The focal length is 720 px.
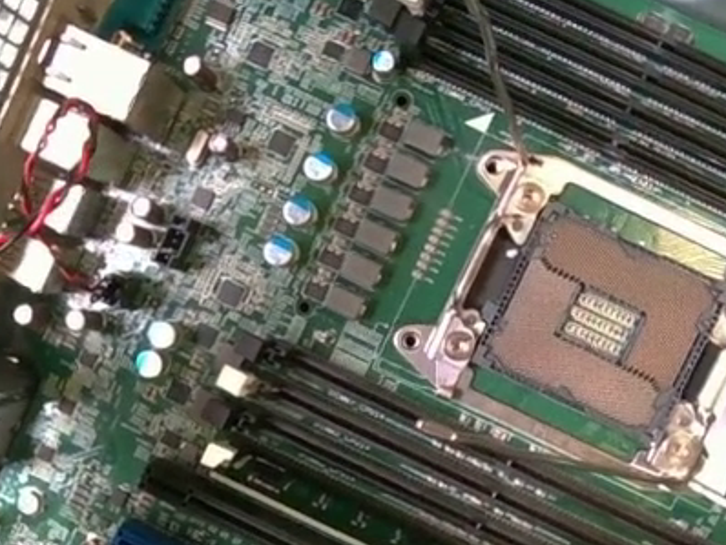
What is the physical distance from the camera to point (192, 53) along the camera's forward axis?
219mm

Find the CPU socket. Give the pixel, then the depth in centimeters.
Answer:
(597, 321), 20.5 centimeters

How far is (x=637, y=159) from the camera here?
0.663 feet

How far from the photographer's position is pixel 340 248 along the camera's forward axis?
0.21 metres

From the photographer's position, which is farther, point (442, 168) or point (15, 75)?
point (442, 168)

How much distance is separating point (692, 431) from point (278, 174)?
14.1 cm

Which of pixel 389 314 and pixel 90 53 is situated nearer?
pixel 90 53

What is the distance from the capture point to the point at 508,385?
0.21 m

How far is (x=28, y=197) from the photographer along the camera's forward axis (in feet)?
0.67

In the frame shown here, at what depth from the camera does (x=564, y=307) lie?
0.20 metres

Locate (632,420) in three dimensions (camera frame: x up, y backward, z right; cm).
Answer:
(-4.3, -20.2, 7.8)

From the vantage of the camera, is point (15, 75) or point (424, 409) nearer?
point (15, 75)

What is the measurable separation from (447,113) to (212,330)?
94 mm

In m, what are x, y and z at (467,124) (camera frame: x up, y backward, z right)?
(0.043, -0.212, 0.031)

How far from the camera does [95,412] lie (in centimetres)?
21.7

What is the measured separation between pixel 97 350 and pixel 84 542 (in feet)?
0.19

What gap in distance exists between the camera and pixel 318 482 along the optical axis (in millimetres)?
201

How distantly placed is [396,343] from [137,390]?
0.08m
